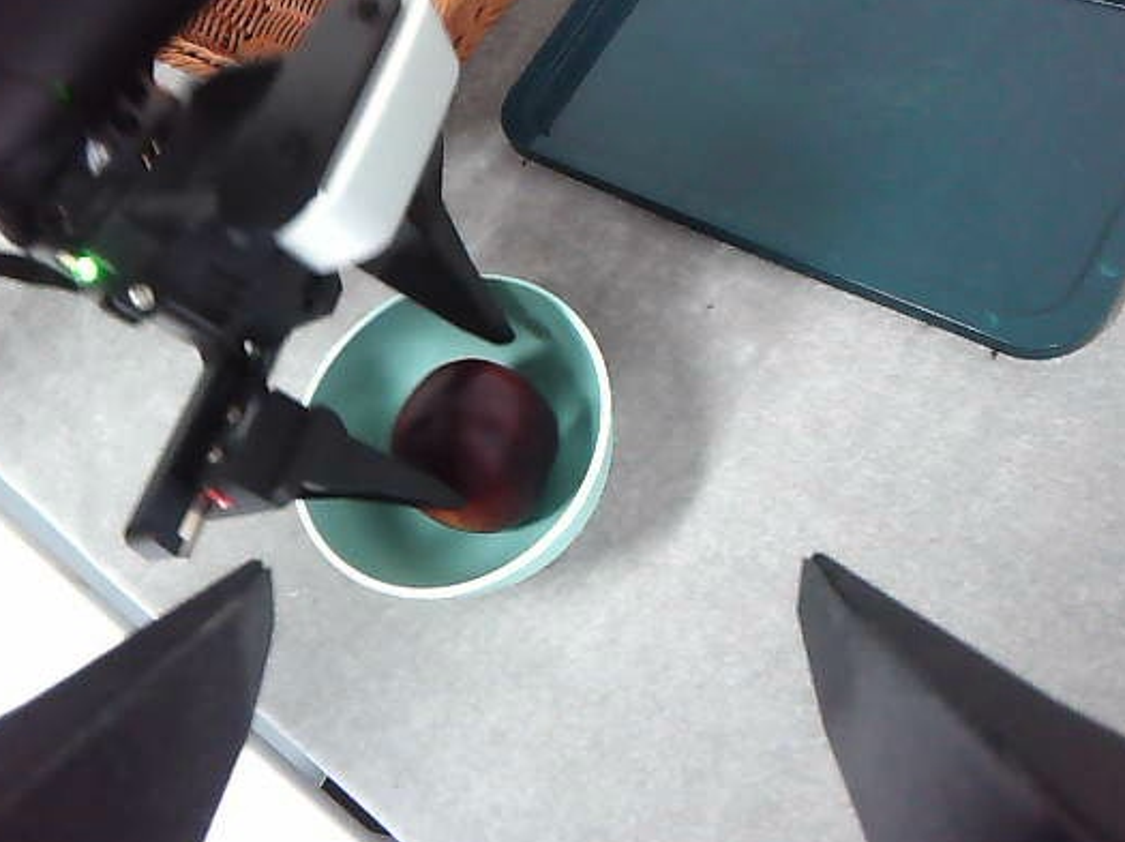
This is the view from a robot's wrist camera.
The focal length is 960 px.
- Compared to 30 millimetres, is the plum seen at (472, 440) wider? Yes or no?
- yes
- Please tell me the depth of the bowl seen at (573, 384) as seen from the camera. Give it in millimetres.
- 364 millimetres or so.
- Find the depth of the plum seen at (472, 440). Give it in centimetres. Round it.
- 32 centimetres.
